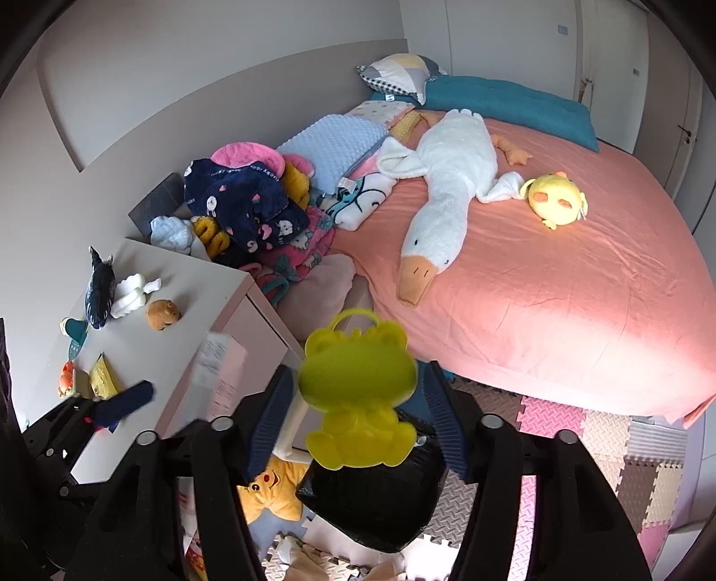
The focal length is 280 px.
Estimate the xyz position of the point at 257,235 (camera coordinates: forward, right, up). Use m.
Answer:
(0.524, -0.202, 0.133)

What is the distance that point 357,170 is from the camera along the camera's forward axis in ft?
2.526

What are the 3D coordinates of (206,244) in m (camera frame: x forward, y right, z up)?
(0.505, -0.315, 0.117)

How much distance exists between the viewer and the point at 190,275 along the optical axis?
1.088 ft

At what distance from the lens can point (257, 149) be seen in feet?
1.861

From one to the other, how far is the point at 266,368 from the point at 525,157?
110.6 cm

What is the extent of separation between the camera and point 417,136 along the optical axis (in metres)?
1.048

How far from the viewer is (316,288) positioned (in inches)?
24.68

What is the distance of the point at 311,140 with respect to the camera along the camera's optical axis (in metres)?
0.768

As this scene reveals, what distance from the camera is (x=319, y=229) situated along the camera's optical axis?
65.1 cm

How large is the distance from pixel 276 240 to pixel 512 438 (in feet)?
1.847

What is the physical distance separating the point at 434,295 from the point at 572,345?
0.392 meters

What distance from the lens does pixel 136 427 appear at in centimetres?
21.0

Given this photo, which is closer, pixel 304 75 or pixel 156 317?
pixel 156 317

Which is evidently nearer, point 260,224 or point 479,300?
point 260,224

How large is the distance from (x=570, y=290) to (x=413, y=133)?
3.145 ft

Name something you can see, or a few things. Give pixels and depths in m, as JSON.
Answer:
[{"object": "yellow-green frog toy", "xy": [358, 393], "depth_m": 0.097}]
